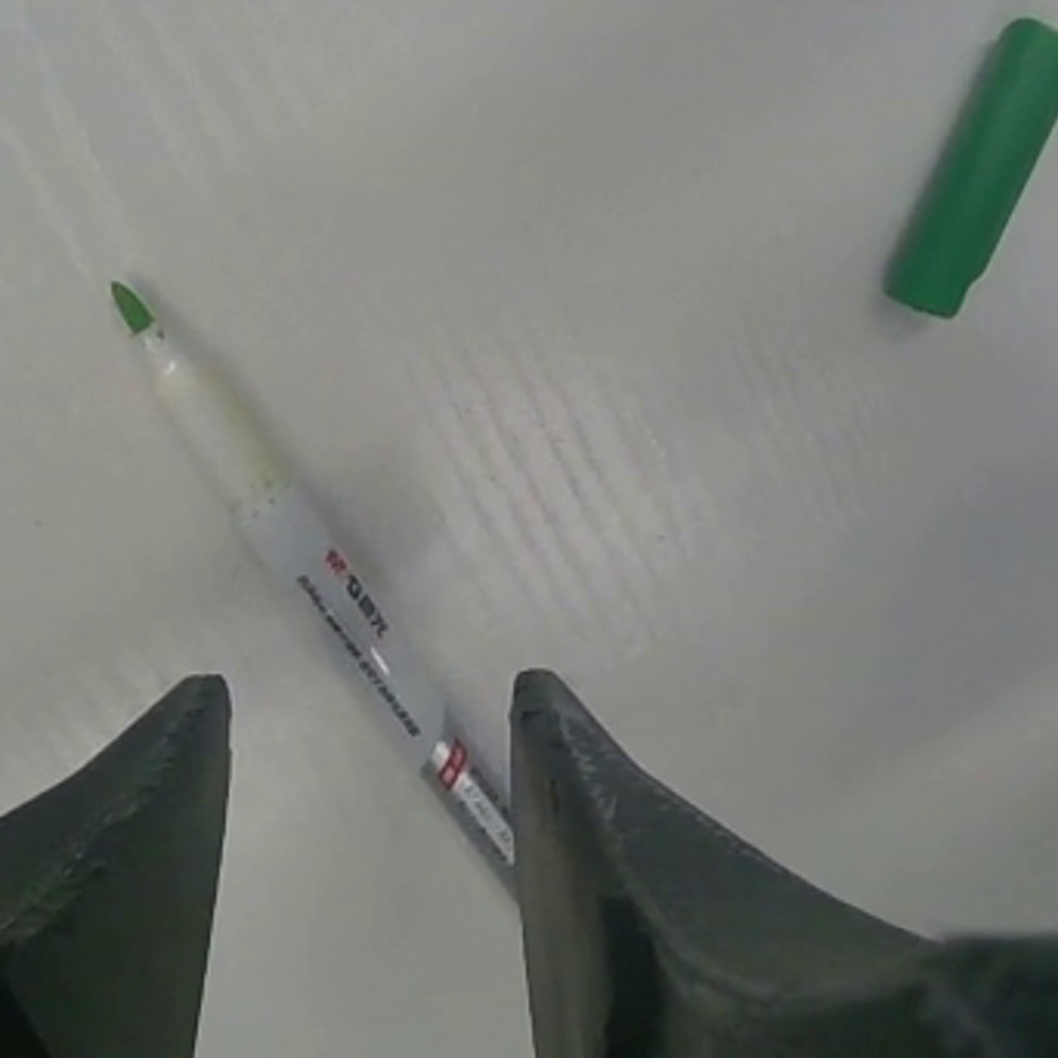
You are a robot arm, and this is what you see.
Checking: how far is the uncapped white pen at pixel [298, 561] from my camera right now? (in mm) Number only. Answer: 176
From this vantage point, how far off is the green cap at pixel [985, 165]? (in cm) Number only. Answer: 17.2
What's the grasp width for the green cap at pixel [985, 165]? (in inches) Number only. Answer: 0.5
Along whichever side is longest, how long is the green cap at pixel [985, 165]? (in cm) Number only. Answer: 4.3
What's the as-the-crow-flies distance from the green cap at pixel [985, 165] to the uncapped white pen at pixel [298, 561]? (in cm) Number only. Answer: 11.5
